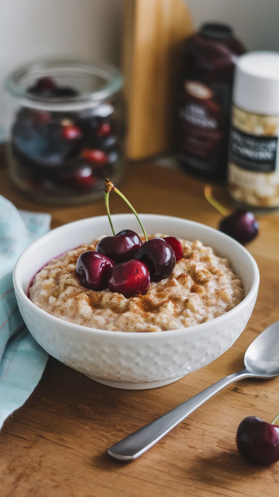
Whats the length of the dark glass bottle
5.0 inches
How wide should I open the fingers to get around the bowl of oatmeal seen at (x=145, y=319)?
5.1 inches
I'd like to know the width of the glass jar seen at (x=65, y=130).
3.6 inches
